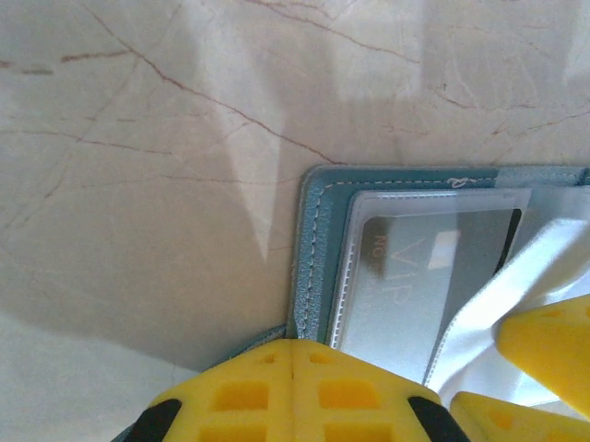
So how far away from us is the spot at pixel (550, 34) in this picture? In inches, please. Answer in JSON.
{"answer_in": 3.7}
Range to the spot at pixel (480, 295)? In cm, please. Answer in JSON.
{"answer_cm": 11.8}
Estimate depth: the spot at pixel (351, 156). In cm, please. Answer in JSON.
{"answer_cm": 8.2}
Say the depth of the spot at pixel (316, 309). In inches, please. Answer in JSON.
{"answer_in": 3.6}
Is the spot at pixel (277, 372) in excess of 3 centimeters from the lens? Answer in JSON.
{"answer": true}
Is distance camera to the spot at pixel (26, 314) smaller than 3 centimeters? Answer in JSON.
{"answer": false}
